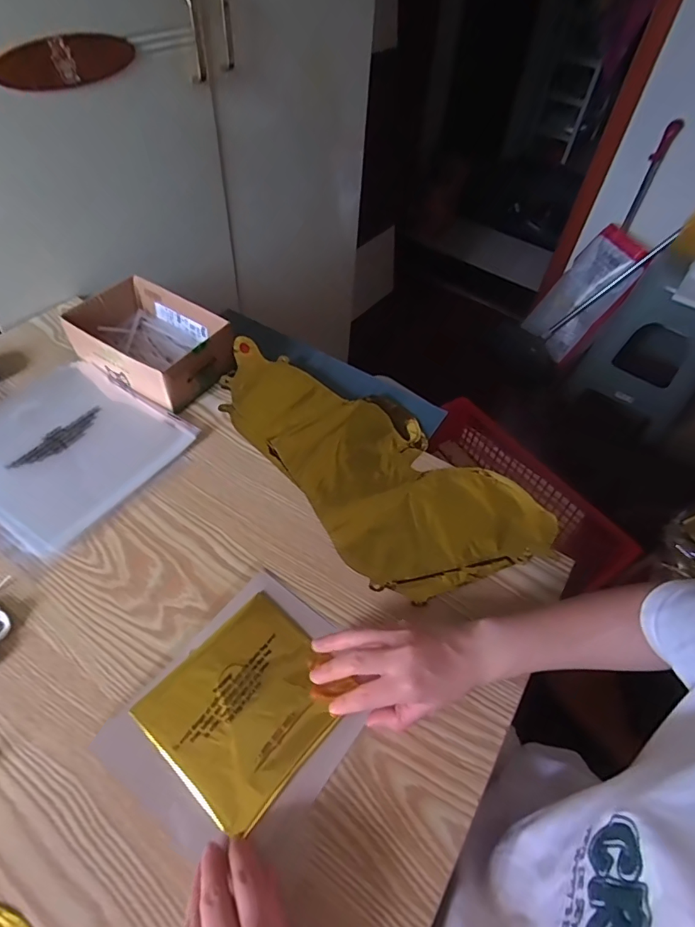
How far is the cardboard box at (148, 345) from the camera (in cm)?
62.7
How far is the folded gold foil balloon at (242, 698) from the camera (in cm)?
40.7
